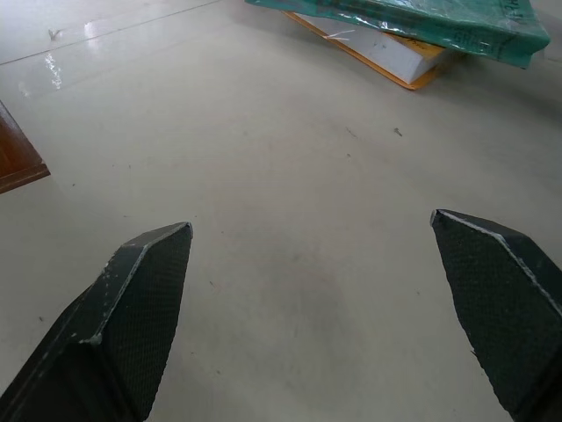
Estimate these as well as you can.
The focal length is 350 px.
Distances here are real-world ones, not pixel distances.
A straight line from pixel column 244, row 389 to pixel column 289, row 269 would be 59 mm long.
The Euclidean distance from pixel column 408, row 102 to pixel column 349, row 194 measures 128 mm.
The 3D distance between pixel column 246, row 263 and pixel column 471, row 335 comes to 108 mm.
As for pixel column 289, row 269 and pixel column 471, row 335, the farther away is pixel column 289, row 269.
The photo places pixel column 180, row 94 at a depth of 242 mm.
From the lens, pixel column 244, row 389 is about 132 mm away.
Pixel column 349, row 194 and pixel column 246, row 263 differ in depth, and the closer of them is pixel column 246, row 263.
